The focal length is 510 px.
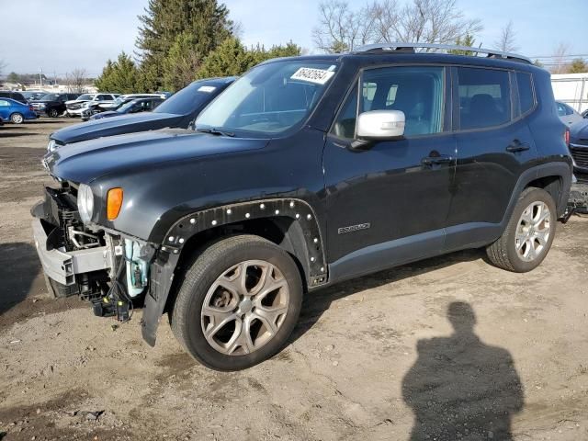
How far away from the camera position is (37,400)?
3014mm

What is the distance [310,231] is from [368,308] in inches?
48.9

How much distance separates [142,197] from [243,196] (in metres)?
0.57

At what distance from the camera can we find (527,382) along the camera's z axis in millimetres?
3186

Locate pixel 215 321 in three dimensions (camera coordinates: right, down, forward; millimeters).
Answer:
(-481, 616, 3109)

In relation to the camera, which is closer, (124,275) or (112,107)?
(124,275)

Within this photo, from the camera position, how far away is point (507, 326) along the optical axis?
3949mm

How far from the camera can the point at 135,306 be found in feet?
10.3

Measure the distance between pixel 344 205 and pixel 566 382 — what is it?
1787 mm

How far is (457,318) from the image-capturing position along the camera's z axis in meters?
4.08

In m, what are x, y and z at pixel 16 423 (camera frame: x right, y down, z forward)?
(-1.53, 1.11, 2.79)

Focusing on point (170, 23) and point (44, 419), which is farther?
point (170, 23)

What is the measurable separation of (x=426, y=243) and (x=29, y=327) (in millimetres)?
3162

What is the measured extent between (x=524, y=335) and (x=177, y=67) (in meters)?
34.4

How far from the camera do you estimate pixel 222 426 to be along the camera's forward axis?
2.78 meters

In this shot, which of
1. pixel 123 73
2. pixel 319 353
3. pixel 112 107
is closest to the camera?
pixel 319 353

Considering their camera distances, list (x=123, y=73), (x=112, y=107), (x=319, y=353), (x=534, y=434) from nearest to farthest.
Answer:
(x=534, y=434)
(x=319, y=353)
(x=112, y=107)
(x=123, y=73)

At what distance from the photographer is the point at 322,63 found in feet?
12.4

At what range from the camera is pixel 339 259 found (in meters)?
3.54

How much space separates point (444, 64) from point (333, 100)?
47.7 inches

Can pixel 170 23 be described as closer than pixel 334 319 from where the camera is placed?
No

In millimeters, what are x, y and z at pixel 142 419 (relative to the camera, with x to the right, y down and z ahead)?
(-846, 1113, 2842)

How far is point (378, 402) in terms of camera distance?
2.98 m
